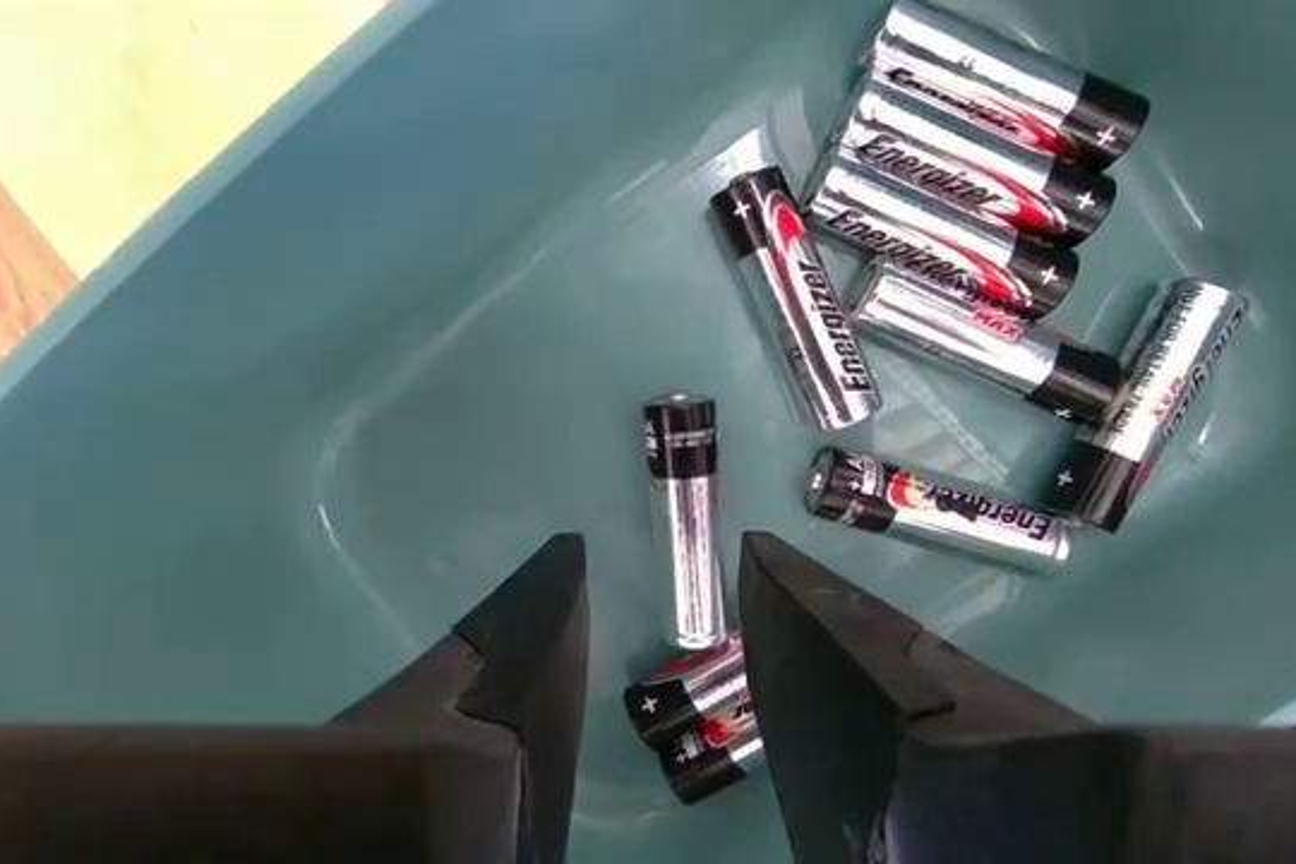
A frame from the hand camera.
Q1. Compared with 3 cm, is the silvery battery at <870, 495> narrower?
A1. yes

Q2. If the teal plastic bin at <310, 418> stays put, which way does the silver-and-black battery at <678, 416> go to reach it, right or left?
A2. left

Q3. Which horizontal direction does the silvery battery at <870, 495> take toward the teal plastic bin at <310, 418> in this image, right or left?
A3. left

